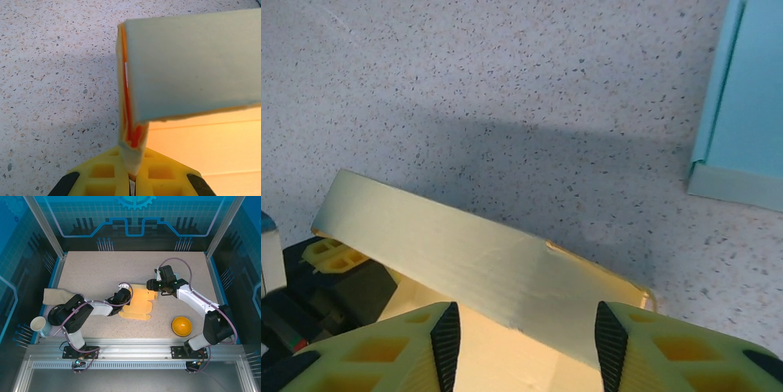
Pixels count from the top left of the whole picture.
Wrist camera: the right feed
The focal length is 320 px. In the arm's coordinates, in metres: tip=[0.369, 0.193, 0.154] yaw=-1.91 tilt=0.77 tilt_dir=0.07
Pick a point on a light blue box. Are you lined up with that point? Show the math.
Light blue box: at (751, 98)
Where the gripper would land if lowered vertically: (567, 303)
Error right in the picture ≈ 0.093 m
Error up in the picture ≈ 0.103 m
Picture right, in the arm's axes = (cos(yaw), sin(yaw)) = (cos(-1.91), sin(-1.91)) = (-0.333, -0.943)
Picture up, in the arm's axes = (-sin(yaw), cos(yaw)) = (0.943, -0.333)
Move = error right × picture right + error up × picture up = 0.093 × (-0.333, -0.943) + 0.103 × (0.943, -0.333) = (0.066, -0.122) m
Target = tip + move = (0.369, 0.193) + (0.066, -0.122) = (0.435, 0.071) m
Length of the move = √(0.066² + (-0.122)²) = 0.139 m
Lined up (within 0.02 m)? 0.139 ≥ 0.02, so no
